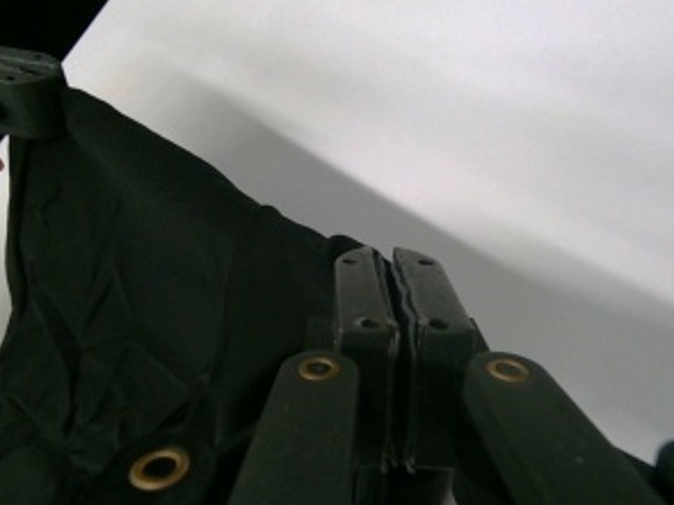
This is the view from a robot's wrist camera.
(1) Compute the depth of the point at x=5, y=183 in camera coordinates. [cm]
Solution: Looks like 41.5 cm.
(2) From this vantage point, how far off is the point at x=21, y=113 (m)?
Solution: 0.179 m from the camera.
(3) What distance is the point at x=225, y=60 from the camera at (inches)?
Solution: I'd estimate 12.1 in.
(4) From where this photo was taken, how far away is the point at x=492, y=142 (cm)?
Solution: Roughly 17.7 cm.
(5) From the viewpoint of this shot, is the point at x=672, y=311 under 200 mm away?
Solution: Yes
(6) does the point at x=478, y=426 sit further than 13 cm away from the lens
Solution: No
